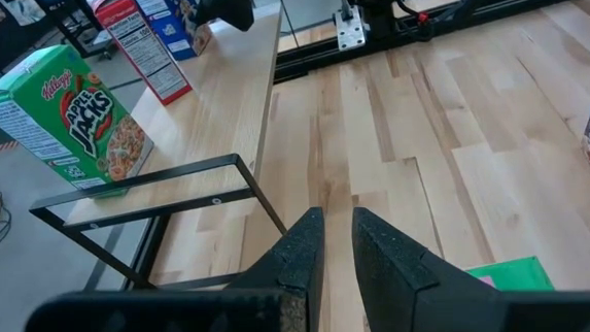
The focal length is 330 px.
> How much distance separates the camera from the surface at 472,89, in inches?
About 18.5 in.
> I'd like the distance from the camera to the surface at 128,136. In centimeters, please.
33.4 cm or so.
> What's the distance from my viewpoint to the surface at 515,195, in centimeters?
The depth is 34.4 cm.
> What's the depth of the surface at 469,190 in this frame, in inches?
That's 14.4 in.
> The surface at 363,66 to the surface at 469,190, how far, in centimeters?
About 31.9 cm apart.
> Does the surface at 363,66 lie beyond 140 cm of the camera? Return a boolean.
false
